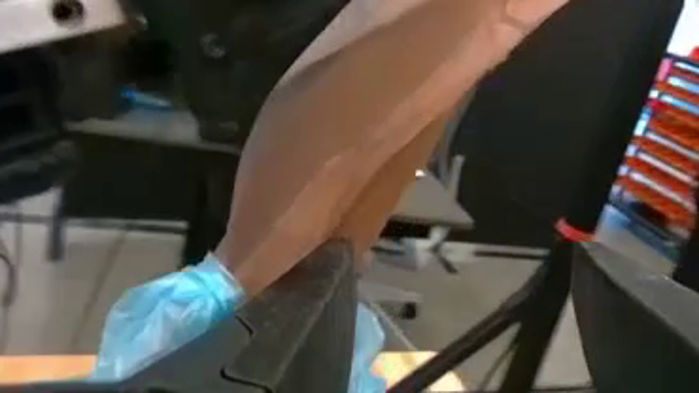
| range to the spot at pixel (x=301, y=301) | 81 mm |
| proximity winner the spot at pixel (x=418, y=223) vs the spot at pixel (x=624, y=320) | The spot at pixel (x=624, y=320) |
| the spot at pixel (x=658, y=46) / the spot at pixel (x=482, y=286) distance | 2248 mm |
